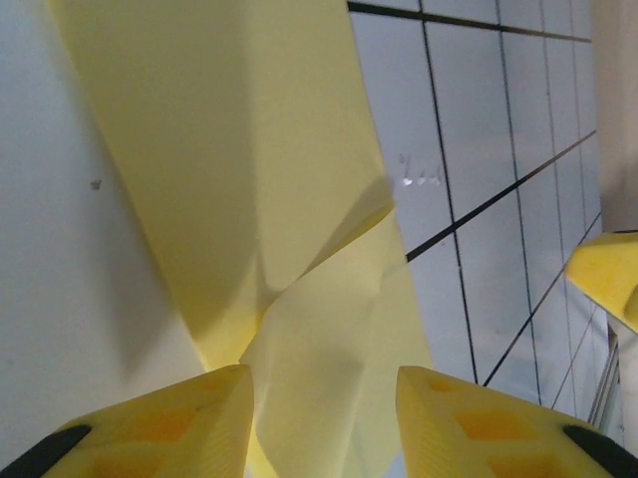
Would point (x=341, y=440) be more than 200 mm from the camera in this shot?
No.
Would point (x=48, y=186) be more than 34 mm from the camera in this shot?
Yes.
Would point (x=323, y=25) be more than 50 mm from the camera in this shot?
Yes.
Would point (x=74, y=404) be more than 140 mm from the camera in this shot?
No.
